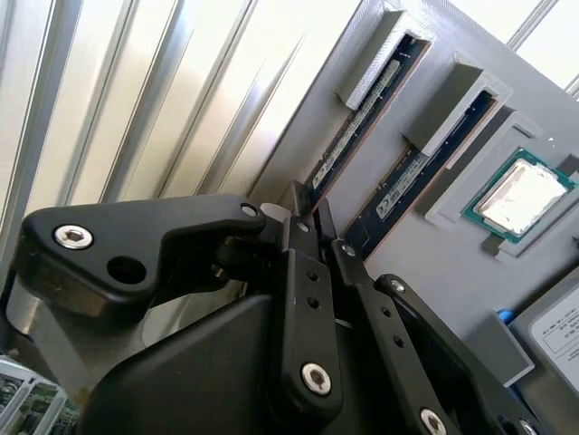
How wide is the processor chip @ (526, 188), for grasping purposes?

36 millimetres

